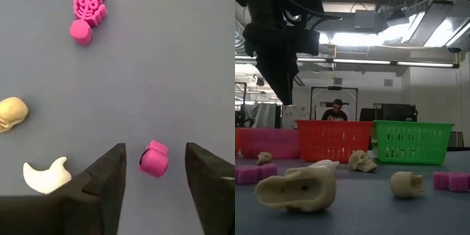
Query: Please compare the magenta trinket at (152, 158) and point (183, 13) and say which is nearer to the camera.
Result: The magenta trinket at (152, 158)
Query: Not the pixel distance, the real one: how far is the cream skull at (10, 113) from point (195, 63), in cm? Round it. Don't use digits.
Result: Eleven centimetres
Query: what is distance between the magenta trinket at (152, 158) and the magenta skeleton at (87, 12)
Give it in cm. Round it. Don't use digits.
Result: Nine centimetres
